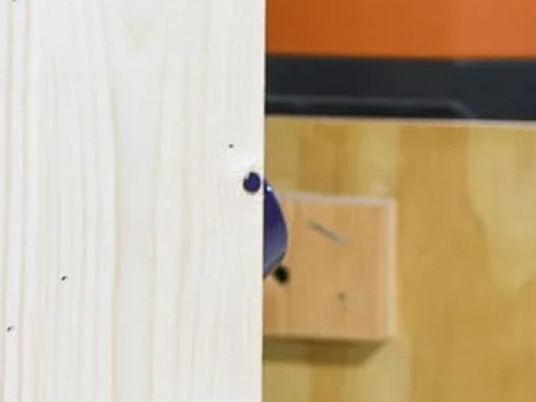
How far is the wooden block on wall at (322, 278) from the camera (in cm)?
214.9
